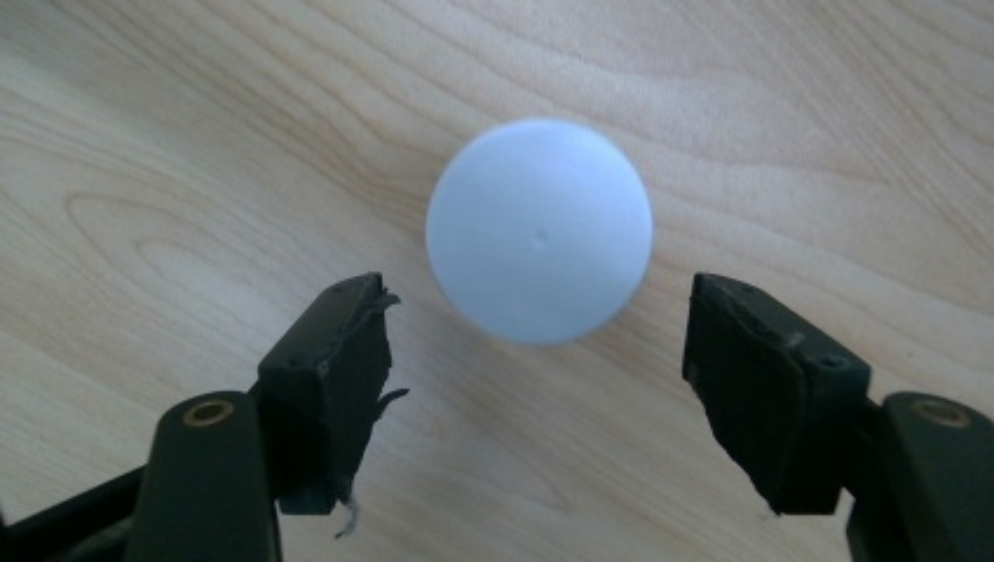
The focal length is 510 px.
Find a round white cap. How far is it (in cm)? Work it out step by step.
Position in the image: (540, 216)
Opposite edges: (427, 231), (650, 231)
Apparent size = 650 - 427 = 223 px
Actual size ≈ 3.9 cm
Depth = focal length * actual size / apparent size = 510 * 3.9 / 223 = 8.9 cm
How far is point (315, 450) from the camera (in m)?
0.069
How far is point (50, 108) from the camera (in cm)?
13.3
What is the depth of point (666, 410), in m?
0.155
